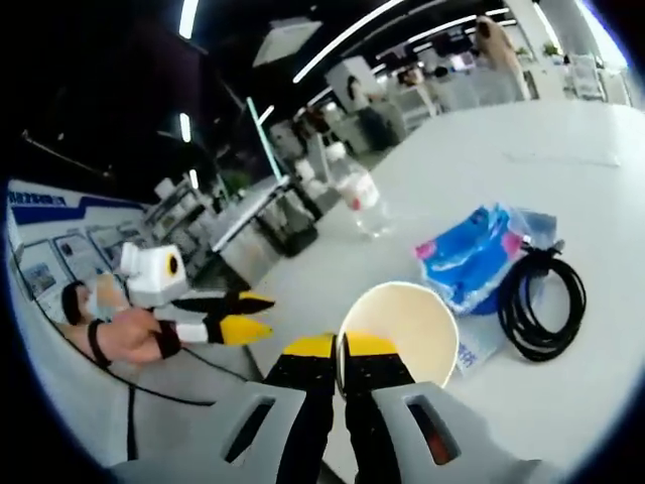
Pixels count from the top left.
Operator: How wide is the bottle at pixel 350,178, so I know how far to open the claw (cm)?
Robot: 5.6
Operator: Find the distance between the bottle at pixel 350,178 and the camera. [cm]
Robot: 32.1
